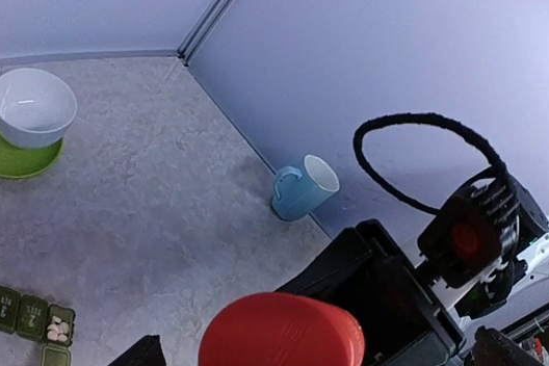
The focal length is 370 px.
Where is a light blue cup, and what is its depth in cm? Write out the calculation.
Position in the image: (303, 187)
Opposite edges: (271, 208), (329, 165)
Span in the image = sqrt((329 - 271)^2 + (208 - 165)^2) = 72 px
Real span ≈ 13.0 cm
Distance from the camera = focal length * real span / span in the image = 370 * 13.0 / 72 = 66.8 cm
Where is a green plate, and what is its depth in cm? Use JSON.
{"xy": [11, 161], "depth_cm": 34.4}
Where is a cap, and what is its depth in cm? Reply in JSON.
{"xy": [281, 356], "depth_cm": 10.7}
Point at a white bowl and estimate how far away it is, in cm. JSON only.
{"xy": [30, 105], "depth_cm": 37.5}
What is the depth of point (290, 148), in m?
0.81
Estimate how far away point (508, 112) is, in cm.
61.6
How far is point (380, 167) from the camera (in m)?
0.75
